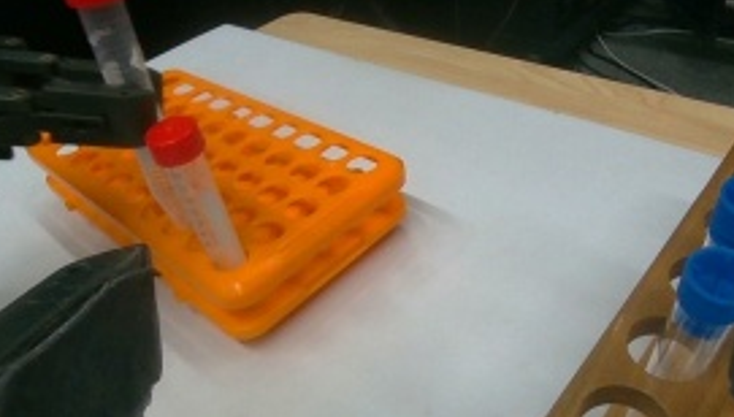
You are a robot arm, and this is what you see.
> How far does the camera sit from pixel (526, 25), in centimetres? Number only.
160.9
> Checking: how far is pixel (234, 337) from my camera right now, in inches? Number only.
11.0
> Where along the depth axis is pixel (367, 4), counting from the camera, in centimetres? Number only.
168.6
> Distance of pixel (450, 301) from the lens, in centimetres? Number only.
29.8
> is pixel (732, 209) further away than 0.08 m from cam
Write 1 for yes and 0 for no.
1
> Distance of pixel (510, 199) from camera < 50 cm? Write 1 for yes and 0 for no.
1
